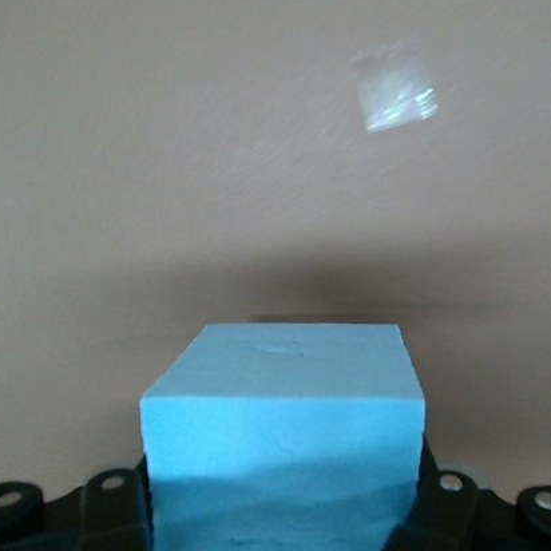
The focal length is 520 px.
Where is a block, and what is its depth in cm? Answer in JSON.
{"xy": [281, 429], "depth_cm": 11.3}
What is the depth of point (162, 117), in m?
0.19
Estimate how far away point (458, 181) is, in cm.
18.9
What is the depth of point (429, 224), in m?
0.19
